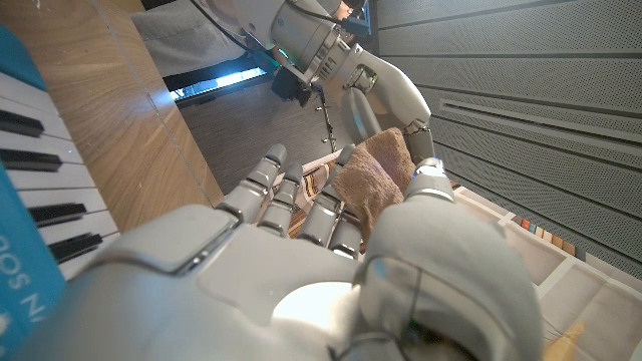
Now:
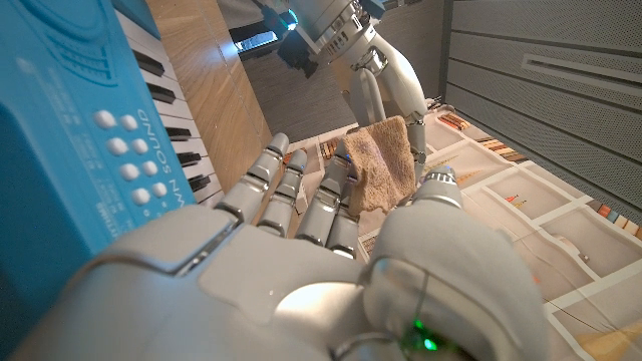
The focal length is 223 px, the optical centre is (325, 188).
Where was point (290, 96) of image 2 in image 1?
[238, 141]
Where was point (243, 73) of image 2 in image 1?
[181, 121]
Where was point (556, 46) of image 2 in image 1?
[461, 93]
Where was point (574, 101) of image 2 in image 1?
[482, 134]
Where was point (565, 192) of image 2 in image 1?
[494, 211]
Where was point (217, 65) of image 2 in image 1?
[145, 115]
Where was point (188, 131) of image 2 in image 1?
[81, 207]
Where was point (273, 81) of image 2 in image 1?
[218, 127]
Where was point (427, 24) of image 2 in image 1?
hidden
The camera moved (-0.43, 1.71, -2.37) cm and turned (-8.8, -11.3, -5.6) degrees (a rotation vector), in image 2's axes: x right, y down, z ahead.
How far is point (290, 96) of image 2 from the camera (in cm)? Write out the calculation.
Same point in image 1: (238, 141)
Lens distortion: small, but non-square pixels can throw off triangulation
Estimated depth: about 194.7 cm
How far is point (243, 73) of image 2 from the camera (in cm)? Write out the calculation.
Same point in image 1: (181, 121)
Lens distortion: small, but non-square pixels can throw off triangulation
Estimated depth: about 67.4 cm
